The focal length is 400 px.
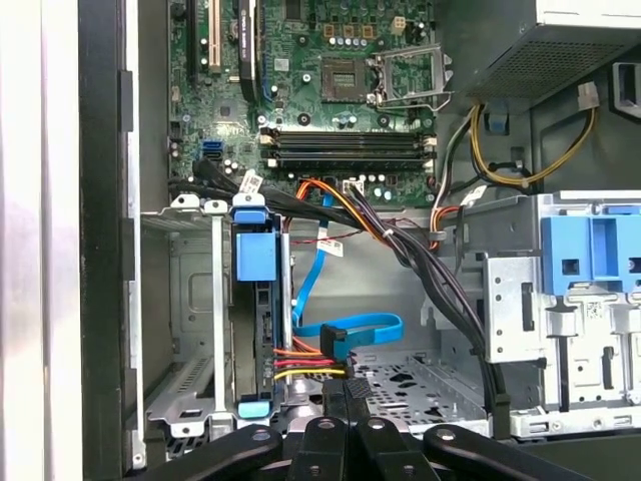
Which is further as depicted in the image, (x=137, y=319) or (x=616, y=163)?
(x=616, y=163)

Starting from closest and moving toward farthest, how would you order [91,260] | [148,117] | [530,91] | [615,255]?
1. [91,260]
2. [615,255]
3. [148,117]
4. [530,91]

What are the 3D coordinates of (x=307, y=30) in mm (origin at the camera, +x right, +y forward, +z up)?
(-10, 371, 203)

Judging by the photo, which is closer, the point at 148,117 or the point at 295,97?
the point at 148,117

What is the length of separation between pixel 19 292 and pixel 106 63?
0.861ft

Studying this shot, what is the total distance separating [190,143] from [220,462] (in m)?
0.310

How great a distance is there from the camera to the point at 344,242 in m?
0.388

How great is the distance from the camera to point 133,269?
7.96 inches

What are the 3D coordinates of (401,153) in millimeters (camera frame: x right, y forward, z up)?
(77, 370, 86)

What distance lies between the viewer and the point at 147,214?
21.4 centimetres

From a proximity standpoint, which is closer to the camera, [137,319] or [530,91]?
[137,319]

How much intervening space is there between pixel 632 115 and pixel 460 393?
0.697 ft

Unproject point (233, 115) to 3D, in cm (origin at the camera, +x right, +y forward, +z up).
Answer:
(-7.7, 35.9, 11.8)

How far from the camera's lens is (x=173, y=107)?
354mm

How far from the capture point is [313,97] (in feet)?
1.211

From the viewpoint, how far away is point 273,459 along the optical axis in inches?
4.10

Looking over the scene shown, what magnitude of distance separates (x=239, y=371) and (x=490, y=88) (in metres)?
0.305

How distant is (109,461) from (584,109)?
16.36 inches

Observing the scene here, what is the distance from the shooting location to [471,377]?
12.79 inches

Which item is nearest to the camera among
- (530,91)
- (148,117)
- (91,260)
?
(91,260)

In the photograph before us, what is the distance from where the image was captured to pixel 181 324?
1.188 feet

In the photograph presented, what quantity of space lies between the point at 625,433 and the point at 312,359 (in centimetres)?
19.1

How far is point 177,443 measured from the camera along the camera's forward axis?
0.209 m
